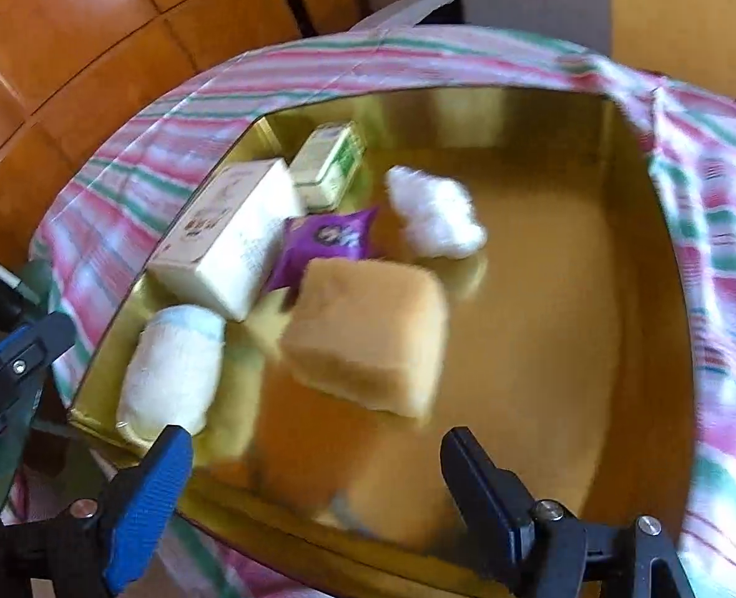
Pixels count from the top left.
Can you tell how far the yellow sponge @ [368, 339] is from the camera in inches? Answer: 5.9 in.
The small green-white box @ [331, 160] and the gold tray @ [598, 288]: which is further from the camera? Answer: The small green-white box.
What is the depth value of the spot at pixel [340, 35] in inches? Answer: 18.9 in.
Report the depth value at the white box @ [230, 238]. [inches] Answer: 8.0 in.
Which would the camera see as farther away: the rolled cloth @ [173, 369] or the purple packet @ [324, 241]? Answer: The purple packet.
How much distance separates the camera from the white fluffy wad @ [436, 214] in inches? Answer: 7.8 in.
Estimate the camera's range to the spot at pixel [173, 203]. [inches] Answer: 13.7 in.
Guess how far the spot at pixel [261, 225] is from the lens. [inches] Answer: 8.8 in.
